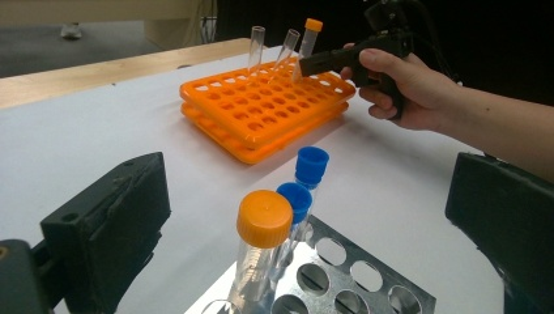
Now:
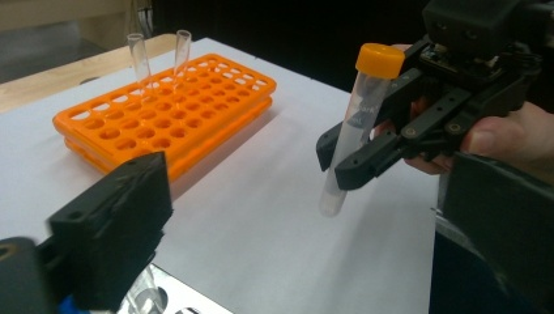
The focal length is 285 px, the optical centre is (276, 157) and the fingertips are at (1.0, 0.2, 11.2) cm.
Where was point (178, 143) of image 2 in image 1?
[282, 122]
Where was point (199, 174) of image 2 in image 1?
[288, 155]
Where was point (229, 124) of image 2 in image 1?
[317, 117]
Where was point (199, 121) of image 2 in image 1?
[296, 108]
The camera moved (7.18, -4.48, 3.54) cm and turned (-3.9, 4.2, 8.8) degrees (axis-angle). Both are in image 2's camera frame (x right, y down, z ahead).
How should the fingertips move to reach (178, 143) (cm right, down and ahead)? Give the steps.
In image 1: (282, 122)
Lens distortion: small
Without the rotation = (282, 122) rotated by (3.9, -4.2, -8.8) degrees = (254, 103)
Parallax in x = 254 - 178 = 76 px
Pixels from centre = 254 - 276 = -22 px
Depth = (focal length * move right - pixels from centre * move ahead) / parallax = (285 * 7.18 - (-22) * 3.54) / 76 = (2046.3 - (-77.88)) / 76 = 2124.18 / 76 = 27.9 cm
Right of the camera = (x - centre x) * depth / focal length = (178 - 276) * 27.9 / 285 = -9.6 cm
Down from the camera = (y - centre y) * depth / focal length = (143 - 157) * 27.9 / 285 = -1.4 cm
Offset = (right, down, depth) - fingertips = (-9.6, -1.4, 27.9) - (1.0, 0.2, 11.2) = (-10.6, -1.6, 16.7) cm
Between the fingers? no
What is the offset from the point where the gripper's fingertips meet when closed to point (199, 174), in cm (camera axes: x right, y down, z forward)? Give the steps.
In image 1: (288, 155)
Lens distortion: small
Without the rotation = (288, 155) rotated by (3.9, -4.2, -8.8) degrees = (265, 135)
Parallax in x = 265 - 199 = 66 px
Pixels from centre = 265 - 276 = -11 px
Depth = (focal length * move right - pixels from centre * move ahead) / parallax = (285 * 7.18 - (-11) * 3.54) / 66 = (2046.3 - (-38.94)) / 66 = 2085.24 / 66 = 31.6 cm
Right of the camera = (x - centre x) * depth / focal length = (199 - 276) * 31.6 / 285 = -8.5 cm
Down from the camera = (y - centre y) * depth / focal length = (174 - 157) * 31.6 / 285 = 1.9 cm
Offset = (right, down, depth) - fingertips = (-8.5, 1.9, 31.6) - (1.0, 0.2, 11.2) = (-9.5, 1.7, 20.4) cm
Between the fingers? no
